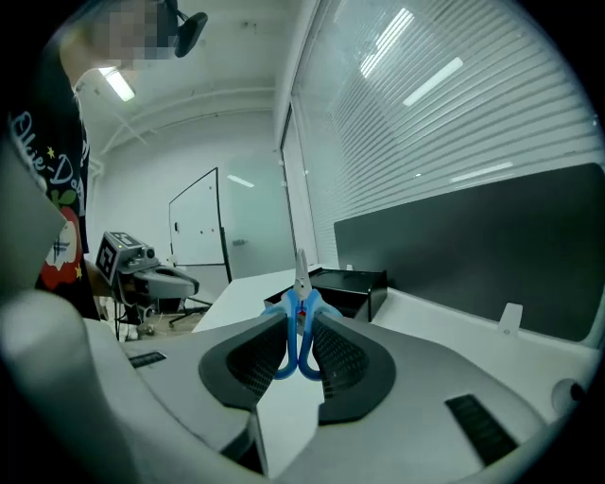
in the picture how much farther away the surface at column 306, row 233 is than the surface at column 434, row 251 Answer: 153.4 centimeters
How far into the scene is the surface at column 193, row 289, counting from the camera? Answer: 18.3 centimeters
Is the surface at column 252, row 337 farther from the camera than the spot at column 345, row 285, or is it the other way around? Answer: the spot at column 345, row 285
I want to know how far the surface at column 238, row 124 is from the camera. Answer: 185.0 centimeters
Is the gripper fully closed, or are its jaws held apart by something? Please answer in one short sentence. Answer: The gripper is partly closed, with its jaws held apart by the object gripped between them.
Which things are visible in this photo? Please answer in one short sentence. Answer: The photo shows a gripper holding blue-handled scissors, a white table, a black tray, a dark panel, a whiteboard, window blinds, a person in a dark printed shirt and another handheld device.
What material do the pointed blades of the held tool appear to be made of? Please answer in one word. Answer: Metal
